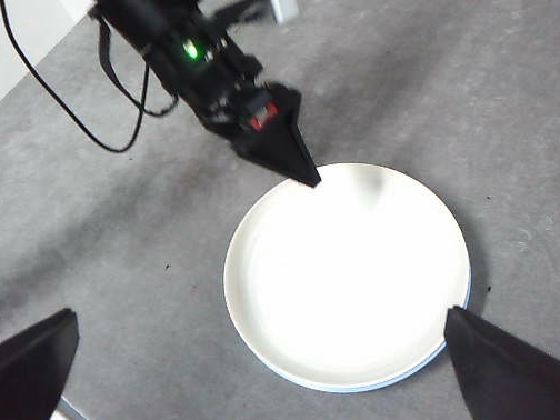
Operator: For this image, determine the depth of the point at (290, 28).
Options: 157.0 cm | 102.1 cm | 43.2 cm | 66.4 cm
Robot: 66.4 cm
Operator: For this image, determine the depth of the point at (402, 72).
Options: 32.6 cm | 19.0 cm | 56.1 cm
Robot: 56.1 cm
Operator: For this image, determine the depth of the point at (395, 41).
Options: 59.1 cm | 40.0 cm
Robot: 59.1 cm
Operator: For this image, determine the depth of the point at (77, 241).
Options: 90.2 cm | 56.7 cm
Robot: 56.7 cm
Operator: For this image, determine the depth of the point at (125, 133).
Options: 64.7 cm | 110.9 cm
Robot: 64.7 cm
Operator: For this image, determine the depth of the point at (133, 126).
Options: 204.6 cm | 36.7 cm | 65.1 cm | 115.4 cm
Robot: 65.1 cm
